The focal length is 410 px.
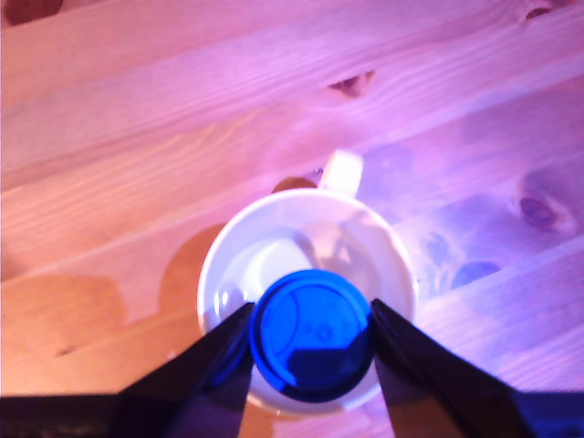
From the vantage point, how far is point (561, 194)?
25.0cm

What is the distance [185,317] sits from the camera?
0.722 feet

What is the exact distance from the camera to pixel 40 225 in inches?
8.72

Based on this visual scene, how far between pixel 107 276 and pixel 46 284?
0.101 ft

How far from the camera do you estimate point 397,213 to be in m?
0.240

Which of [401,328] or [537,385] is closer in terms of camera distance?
[401,328]

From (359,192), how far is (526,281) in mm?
108

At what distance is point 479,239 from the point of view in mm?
241

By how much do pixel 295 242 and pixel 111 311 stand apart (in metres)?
0.102

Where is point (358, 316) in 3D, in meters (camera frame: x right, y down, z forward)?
(0.018, 0.026, 0.111)

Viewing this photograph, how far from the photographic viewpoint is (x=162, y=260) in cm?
22.4

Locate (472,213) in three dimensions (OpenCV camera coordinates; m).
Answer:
(0.106, -0.003, 0.243)

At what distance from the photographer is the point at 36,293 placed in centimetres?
21.6

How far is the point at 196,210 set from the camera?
9.05 inches

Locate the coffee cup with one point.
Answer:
[356, 246]

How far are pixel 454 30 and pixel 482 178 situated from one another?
96mm

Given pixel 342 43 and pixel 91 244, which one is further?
pixel 342 43

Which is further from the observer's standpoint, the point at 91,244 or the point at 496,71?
the point at 496,71
